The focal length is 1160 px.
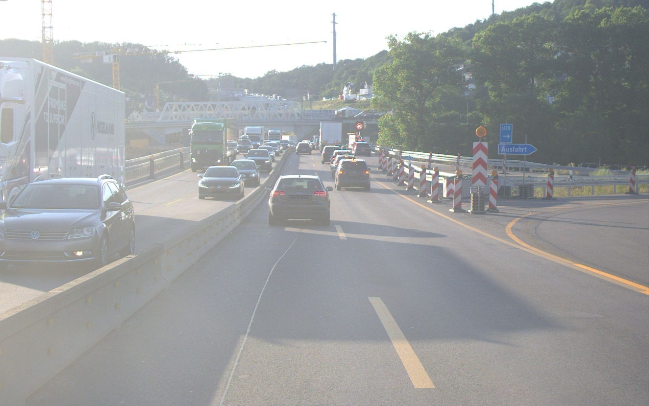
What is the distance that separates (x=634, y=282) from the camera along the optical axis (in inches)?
680

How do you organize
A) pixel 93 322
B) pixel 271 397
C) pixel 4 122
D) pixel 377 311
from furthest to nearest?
pixel 4 122 → pixel 377 311 → pixel 93 322 → pixel 271 397

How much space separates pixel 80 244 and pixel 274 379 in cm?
952

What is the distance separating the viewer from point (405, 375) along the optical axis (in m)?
8.98

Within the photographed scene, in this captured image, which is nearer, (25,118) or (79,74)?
(25,118)

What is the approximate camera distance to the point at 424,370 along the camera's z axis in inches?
368

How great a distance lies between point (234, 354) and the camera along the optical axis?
1011cm

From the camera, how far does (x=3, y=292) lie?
15115 mm

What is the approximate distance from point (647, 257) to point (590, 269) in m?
3.29

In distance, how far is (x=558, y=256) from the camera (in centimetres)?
2234

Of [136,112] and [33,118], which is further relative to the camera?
[136,112]

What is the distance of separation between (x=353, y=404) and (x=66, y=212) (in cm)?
1127

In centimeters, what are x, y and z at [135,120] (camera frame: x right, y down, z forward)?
(-625, -260, 3874)

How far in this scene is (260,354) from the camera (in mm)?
10131

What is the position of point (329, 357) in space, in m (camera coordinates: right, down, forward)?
(0.06, 1.36, 9.98)

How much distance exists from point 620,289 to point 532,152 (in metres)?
38.6

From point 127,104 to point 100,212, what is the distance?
18.9 meters

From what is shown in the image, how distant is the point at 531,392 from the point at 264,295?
691 cm

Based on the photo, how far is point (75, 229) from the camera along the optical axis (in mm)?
18027

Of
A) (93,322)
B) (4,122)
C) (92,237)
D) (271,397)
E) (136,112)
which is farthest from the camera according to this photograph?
(136,112)

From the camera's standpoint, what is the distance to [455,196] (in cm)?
4976

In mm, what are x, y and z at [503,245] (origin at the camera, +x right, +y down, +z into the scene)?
(4061, 1024, 25908)

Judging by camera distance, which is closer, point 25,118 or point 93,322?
point 93,322
